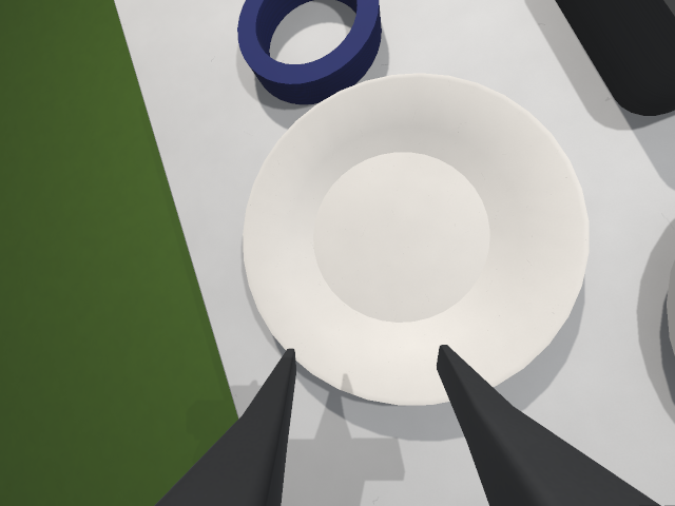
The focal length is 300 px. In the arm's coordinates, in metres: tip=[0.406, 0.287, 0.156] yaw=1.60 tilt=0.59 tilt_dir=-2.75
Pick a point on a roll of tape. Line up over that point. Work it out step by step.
Roll of tape: pixel (314, 74)
Where the gripper would land: (387, 323)
Offset right in the picture ~ -0.041 m
Offset up in the picture ~ 0.169 m
Picture right, in the arm's axes = (cos(yaw), sin(yaw)) = (cos(1.60), sin(1.60)) = (-0.029, 1.000)
Picture up, in the arm's axes = (-sin(yaw), cos(yaw)) = (-1.000, -0.029)
Move = offset right * picture right + offset up * picture up = -0.041 * (-0.029, 1.000) + 0.169 * (-1.000, -0.029) = (-0.168, -0.046) m
New position = tip + move = (0.406, 0.287) + (-0.168, -0.046) = (0.238, 0.241) m
Distance to move = sqrt((-0.168)**2 + (-0.046)**2) = 0.174 m
Lined up to begin with (within 0.02 m)? 0.174 >= 0.02, so no
